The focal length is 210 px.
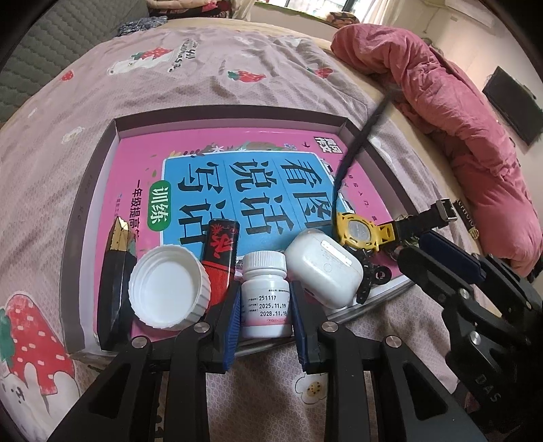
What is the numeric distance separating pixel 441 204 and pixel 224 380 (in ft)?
0.672

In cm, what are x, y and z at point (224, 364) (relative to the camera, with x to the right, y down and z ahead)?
(-1.6, 4.9, 6.5)

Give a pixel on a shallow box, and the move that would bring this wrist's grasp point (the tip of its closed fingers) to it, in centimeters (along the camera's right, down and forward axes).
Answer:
(115,143), offset (-16.5, -13.2, 3.7)

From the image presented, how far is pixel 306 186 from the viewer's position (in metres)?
0.198

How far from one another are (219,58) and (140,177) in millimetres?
364

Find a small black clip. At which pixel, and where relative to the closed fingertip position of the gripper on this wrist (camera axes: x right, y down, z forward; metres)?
[370,275], offset (0.078, -0.002, 0.013)

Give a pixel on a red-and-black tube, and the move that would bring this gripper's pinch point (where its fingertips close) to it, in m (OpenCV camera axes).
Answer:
(221,252), offset (-0.030, -0.022, 0.004)

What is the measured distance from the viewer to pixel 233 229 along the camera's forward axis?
0.145 m

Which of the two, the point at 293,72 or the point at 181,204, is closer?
the point at 181,204

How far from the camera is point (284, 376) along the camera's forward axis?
0.121 m

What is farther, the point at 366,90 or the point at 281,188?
the point at 366,90

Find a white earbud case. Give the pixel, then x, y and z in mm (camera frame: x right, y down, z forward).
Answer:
(322, 269), at (36, 24, 134)

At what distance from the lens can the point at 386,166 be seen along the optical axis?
0.211 metres

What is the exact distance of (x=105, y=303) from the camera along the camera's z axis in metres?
0.089

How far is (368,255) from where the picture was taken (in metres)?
0.155

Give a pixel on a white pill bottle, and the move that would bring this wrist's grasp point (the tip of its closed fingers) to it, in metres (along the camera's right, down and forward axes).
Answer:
(265,296), offset (-0.001, -0.003, -0.029)

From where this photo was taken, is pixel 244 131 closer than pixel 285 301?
No

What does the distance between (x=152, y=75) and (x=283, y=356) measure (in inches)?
17.66

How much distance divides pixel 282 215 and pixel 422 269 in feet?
0.378

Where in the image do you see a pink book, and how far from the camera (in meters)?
[238, 177], 0.184 meters

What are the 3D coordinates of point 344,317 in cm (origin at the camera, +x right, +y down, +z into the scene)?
(4.9, 5.4, 12.0)

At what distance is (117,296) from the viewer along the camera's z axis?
0.308ft

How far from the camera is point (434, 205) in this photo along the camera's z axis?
5.09 inches
